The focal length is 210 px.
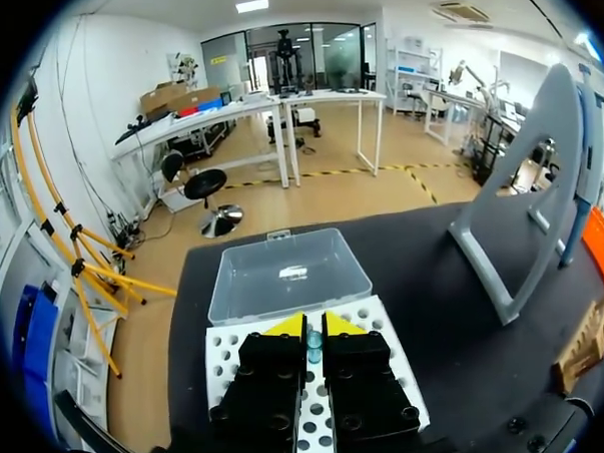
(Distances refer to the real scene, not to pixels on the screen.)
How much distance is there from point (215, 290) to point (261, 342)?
98mm

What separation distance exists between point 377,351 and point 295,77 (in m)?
3.07

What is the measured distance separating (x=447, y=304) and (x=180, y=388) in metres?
0.30

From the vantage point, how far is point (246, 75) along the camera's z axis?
164.39 inches

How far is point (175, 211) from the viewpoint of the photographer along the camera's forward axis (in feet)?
5.69

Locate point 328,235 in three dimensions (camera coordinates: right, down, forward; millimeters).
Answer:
(28, 9, 231)

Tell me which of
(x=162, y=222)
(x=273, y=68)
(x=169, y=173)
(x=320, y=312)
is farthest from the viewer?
(x=273, y=68)

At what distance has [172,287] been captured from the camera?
1.14m

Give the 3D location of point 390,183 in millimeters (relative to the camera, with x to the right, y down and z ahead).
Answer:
(764, -377, 1723)

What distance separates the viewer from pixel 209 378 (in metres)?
0.10

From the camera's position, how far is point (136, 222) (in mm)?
1662

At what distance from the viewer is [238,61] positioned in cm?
388.9

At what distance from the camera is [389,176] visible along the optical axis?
5.914 ft

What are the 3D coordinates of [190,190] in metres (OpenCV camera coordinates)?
(-0.732, -0.238, 1.254)

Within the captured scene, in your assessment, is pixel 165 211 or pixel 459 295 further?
pixel 165 211

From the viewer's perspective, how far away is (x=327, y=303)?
14.4 centimetres

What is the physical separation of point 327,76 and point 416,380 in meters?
5.84

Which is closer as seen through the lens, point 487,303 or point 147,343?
point 487,303

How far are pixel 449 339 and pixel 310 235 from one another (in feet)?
0.62

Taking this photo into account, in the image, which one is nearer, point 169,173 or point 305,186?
point 169,173

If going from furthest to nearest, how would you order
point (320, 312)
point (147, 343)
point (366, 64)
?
point (366, 64)
point (147, 343)
point (320, 312)

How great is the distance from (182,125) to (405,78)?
4.14 m

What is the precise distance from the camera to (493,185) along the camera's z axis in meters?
0.17
